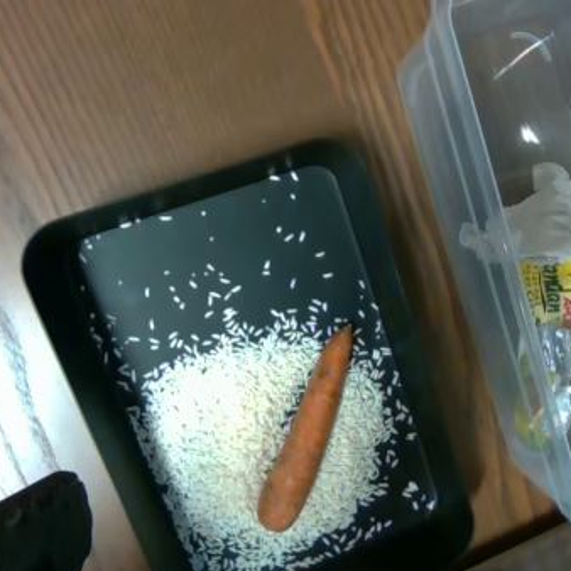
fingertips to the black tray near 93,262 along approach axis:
22 cm
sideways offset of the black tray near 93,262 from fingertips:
14 cm to the left
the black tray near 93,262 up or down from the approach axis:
down
